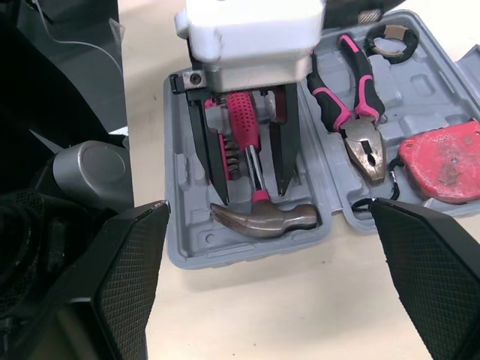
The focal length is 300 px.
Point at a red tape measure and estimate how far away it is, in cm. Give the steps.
Position in the image: (443, 153)
Edges: (436, 129), (456, 203)
Size in pixels = √((456 - 436)² + (203 - 129)²) = 77 px
Real size ≈ 5.5 cm
Depth = focal length · real size / size in pixels = 300 · 5.5 / 77 = 21.4 cm
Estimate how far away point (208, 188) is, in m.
0.243
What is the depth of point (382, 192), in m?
0.217
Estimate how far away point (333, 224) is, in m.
0.219
